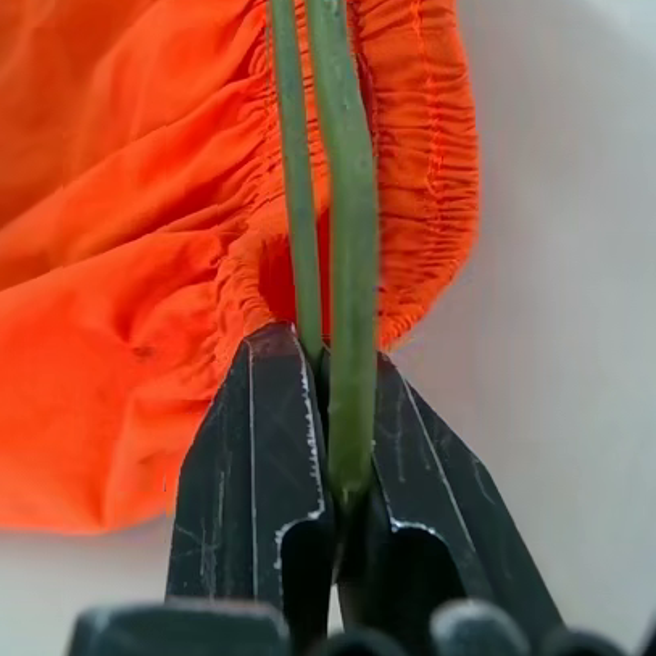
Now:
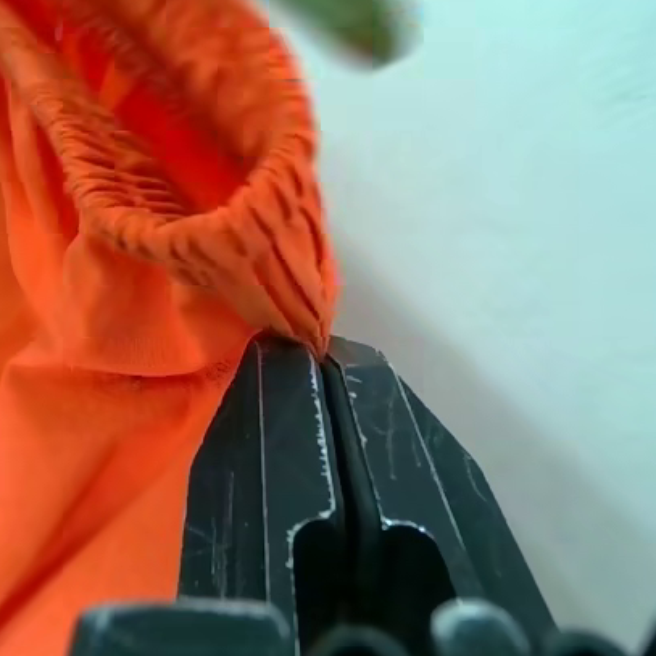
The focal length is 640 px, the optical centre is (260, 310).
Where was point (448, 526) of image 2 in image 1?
on the gripper
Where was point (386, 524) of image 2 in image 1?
on the gripper
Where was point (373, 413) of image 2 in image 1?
on the gripper
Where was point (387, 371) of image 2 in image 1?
on the gripper
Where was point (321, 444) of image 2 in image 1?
on the gripper
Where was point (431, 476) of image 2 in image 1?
on the gripper
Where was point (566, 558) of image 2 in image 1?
hidden
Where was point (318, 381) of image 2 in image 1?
on the gripper
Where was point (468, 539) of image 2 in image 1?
on the gripper
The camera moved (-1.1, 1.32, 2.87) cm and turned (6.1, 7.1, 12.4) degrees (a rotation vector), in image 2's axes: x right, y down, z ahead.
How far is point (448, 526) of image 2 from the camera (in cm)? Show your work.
Match in image 1: it moves with the camera, so can't triangulate
Depth ≈ 5.8 cm
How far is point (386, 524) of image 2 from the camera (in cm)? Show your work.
Match in image 1: it moves with the camera, so can't triangulate
Depth ≈ 5.8 cm
